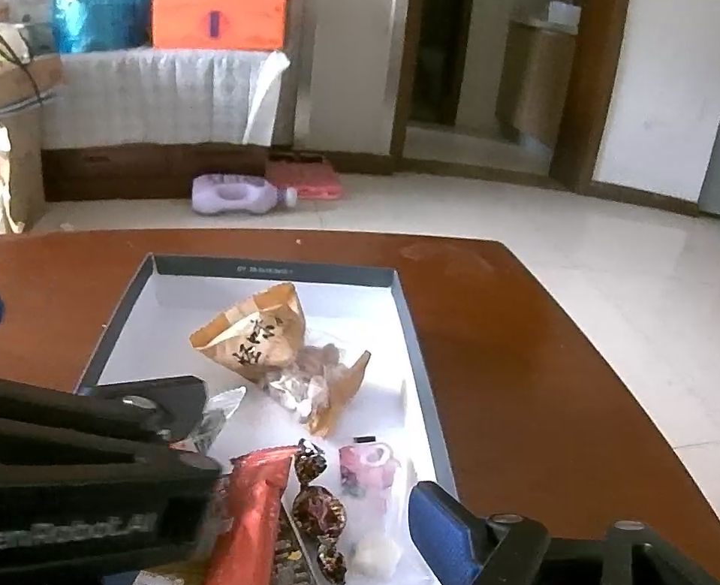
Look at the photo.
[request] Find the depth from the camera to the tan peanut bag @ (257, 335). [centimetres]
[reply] I'd say 28 cm.
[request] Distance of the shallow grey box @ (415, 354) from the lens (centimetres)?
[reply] The camera is 29 cm from the shallow grey box @ (415, 354).
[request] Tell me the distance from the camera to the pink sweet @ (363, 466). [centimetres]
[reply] Its depth is about 25 cm.
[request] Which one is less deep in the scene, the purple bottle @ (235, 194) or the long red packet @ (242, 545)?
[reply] The long red packet.
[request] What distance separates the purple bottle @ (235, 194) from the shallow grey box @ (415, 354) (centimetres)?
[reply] About 145 cm apart.
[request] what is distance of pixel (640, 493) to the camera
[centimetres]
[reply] Roughly 27 cm.
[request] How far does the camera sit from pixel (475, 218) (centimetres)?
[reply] 198 cm, roughly.
